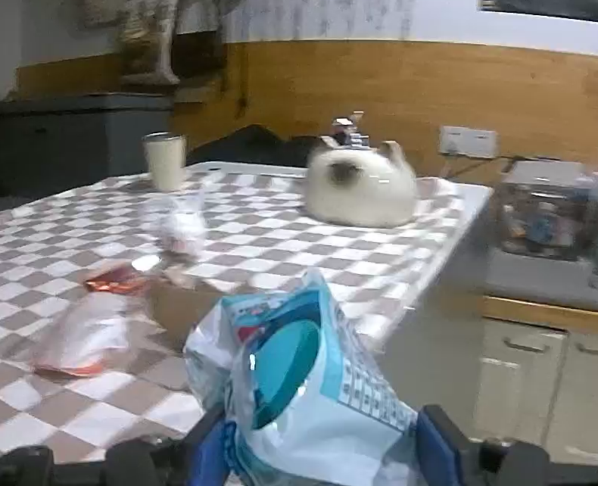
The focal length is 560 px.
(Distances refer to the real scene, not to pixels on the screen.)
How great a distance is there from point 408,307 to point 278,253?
0.676ft

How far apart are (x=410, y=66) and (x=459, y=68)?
15.6cm

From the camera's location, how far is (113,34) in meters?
2.164

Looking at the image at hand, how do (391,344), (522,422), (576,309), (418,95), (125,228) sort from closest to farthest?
1. (391,344)
2. (125,228)
3. (576,309)
4. (522,422)
5. (418,95)

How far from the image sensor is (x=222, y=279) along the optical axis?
0.593m

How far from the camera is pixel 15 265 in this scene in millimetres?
636

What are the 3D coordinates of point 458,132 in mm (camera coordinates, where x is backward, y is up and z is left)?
(-1693, 351, -494)

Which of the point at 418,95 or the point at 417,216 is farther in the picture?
the point at 418,95

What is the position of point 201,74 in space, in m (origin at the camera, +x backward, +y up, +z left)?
(-2.003, 0.623, 0.362)

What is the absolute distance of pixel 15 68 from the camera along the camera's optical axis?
8.061ft

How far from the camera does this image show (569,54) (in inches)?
58.96

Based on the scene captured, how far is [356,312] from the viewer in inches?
19.65

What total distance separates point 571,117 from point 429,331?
1235 millimetres

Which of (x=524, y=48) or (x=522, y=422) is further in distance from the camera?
(x=524, y=48)

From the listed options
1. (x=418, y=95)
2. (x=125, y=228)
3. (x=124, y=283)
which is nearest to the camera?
(x=124, y=283)

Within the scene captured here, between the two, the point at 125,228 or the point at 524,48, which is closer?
the point at 125,228

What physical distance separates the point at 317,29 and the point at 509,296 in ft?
3.720

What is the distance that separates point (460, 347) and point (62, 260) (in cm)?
59.1

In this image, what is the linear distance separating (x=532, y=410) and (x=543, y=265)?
350 mm

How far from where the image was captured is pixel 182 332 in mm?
403

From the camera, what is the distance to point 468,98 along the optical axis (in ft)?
5.447

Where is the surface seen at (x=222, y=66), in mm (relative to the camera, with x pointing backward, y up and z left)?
(-1981, 643, 284)

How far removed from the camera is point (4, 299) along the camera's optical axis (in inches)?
20.98
